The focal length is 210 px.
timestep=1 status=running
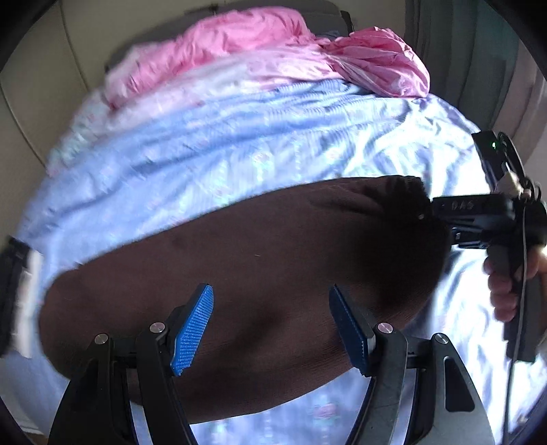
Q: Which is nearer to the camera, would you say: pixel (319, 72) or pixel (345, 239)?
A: pixel (345, 239)
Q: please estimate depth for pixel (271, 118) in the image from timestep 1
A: 300 millimeters
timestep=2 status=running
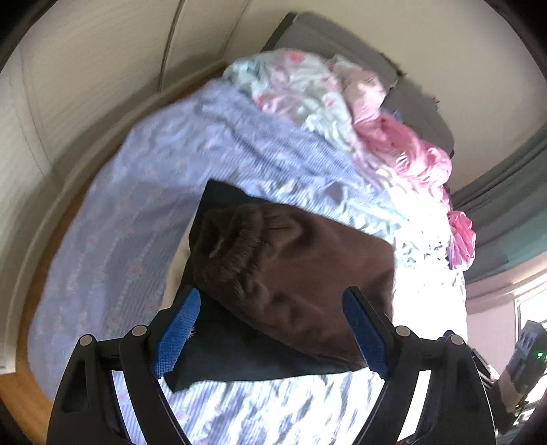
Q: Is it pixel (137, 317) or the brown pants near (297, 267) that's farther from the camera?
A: pixel (137, 317)
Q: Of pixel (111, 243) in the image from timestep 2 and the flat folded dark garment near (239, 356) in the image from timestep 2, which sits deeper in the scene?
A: pixel (111, 243) in the image from timestep 2
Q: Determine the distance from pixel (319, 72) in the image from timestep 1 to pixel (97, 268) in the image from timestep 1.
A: 571 millimeters
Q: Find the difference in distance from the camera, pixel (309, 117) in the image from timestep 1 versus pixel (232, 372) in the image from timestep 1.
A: 174 millimeters
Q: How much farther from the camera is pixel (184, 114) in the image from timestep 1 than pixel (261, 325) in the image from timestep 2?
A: 174 millimeters
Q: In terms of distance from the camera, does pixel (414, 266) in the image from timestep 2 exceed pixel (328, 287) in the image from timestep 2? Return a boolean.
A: true
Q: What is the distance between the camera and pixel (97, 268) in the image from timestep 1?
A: 187 millimeters
